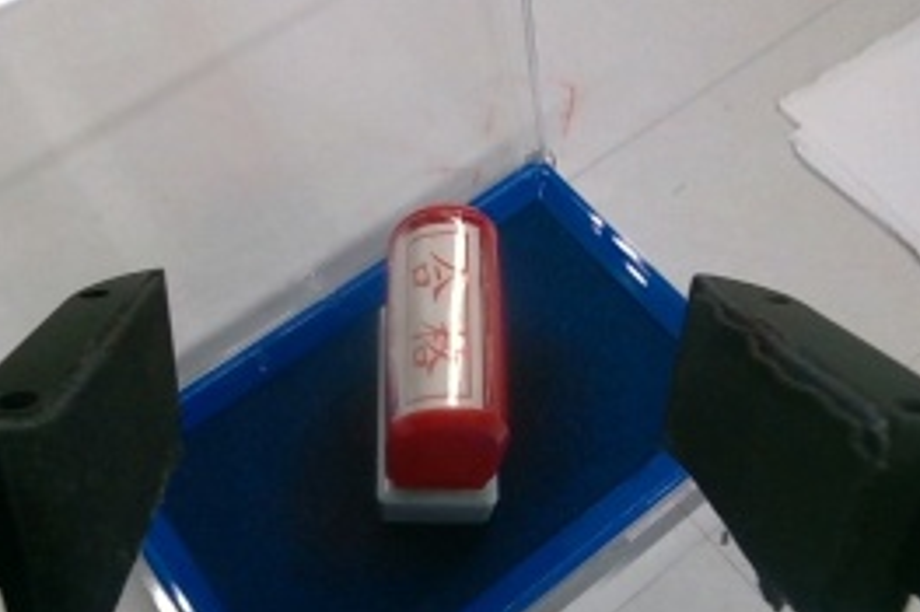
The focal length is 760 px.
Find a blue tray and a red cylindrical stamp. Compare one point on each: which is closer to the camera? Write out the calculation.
Blue tray: pixel (341, 606), depth ≈ 15.5 cm
Red cylindrical stamp: pixel (442, 306), depth ≈ 12.9 cm
Depths: 12.9 < 15.5
Closer to the camera: red cylindrical stamp
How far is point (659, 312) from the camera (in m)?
0.18
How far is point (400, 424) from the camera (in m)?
0.13
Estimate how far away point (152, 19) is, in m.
0.23
